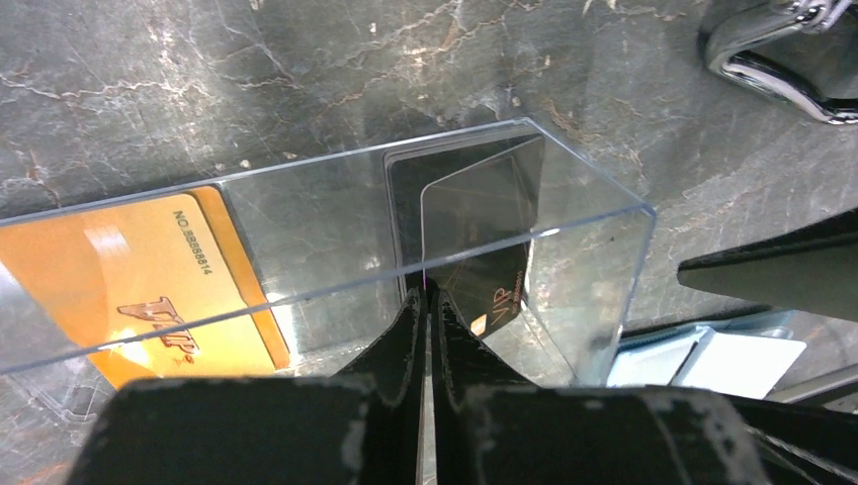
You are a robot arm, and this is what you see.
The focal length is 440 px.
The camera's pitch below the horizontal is 50 degrees.
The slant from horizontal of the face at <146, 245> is 4 degrees.
